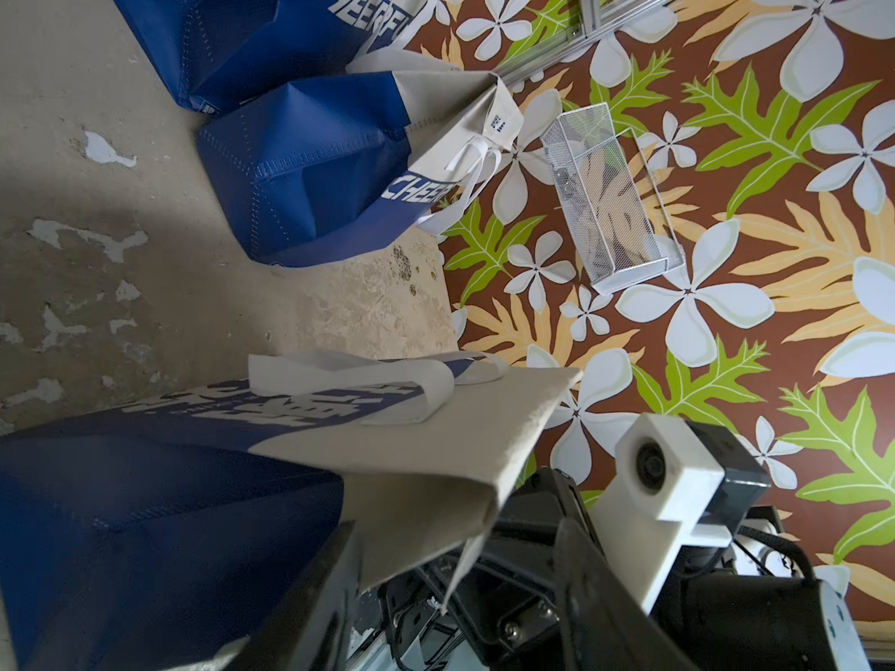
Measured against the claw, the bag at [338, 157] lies left.
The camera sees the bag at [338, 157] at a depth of 319 mm.
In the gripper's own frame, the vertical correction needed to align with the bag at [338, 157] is 65 mm up.
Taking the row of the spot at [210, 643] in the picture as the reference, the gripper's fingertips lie above it.
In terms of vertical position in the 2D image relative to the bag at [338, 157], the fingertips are further down.
